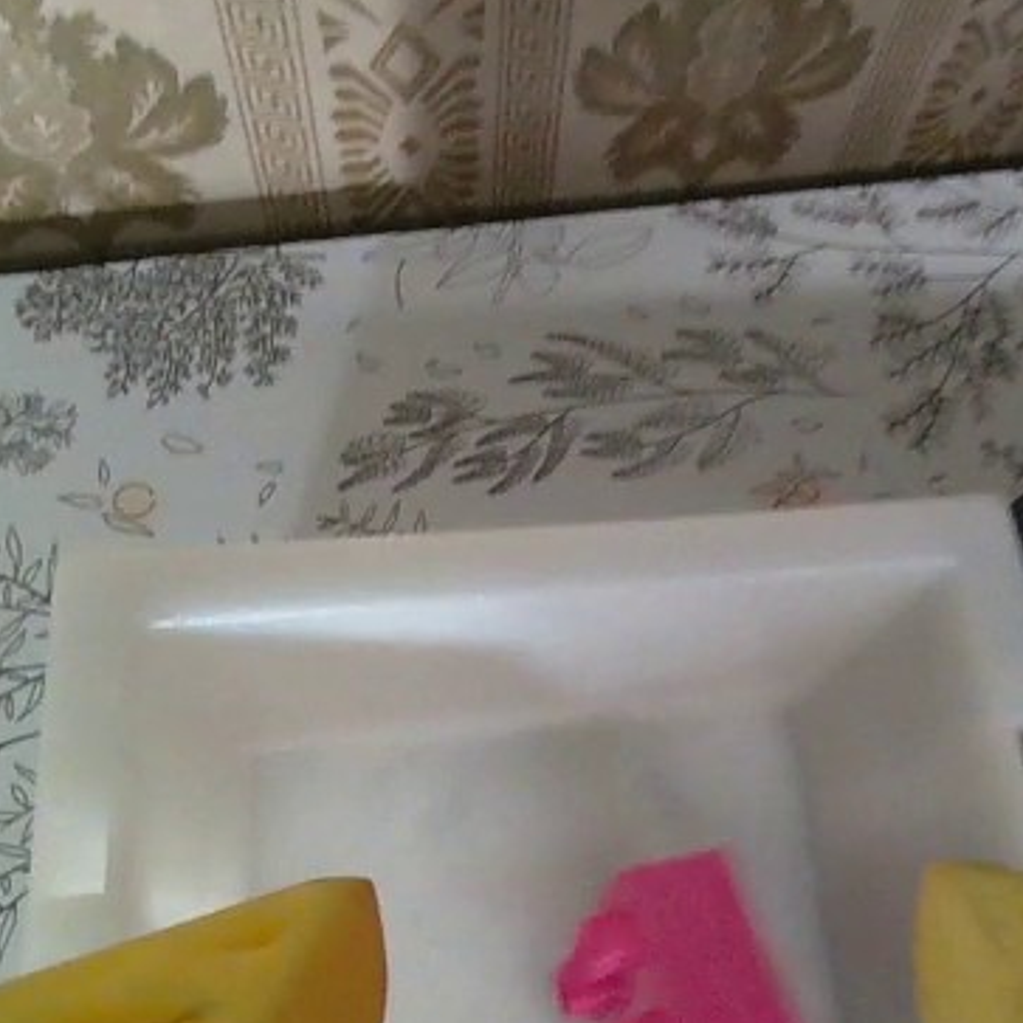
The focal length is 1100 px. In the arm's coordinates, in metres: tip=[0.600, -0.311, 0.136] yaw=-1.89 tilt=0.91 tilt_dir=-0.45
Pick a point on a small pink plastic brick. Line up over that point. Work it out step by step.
Small pink plastic brick: pixel (666, 970)
Going straight down, the gripper lands at: (554, 981)
Offset right in the image: about 0.016 m
Offset up in the image: about 0.000 m
Image right, in the arm's axes = (cos(yaw), sin(yaw)) = (cos(-1.89), sin(-1.89)) = (-0.314, -0.949)
Image up, in the arm's axes = (-sin(yaw), cos(yaw)) = (0.949, -0.314)
Move = offset right * image right + offset up * image up = 0.016 * (-0.314, -0.949) + 0.000 * (0.949, -0.314) = (-0.005, -0.015) m
Goal = tip + move = (0.600, -0.311) + (-0.005, -0.015) = (0.595, -0.326) m
Length of the move = sqrt((-0.005)^2 + (-0.015)^2) = 0.016 m
Already lined up (within 0.02 m)? 0.016 < 0.02, so yes
